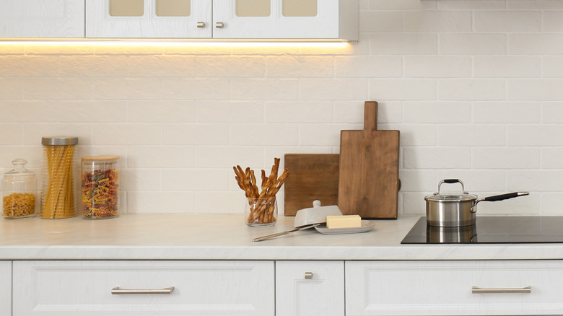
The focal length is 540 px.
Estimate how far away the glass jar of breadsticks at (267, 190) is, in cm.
210.4
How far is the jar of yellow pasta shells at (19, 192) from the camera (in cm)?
229.9
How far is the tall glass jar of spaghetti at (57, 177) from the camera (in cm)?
228.1
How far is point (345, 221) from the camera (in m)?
1.96
